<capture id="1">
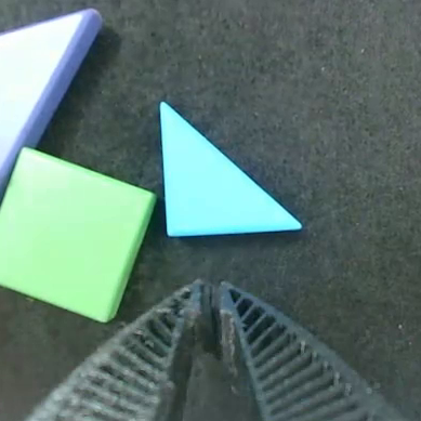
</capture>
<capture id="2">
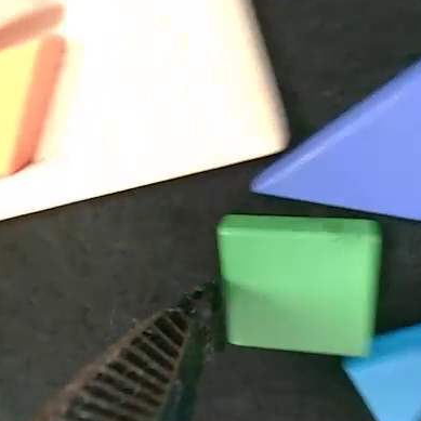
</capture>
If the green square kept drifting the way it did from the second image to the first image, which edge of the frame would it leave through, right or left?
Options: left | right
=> left
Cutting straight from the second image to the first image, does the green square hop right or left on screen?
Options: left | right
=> left
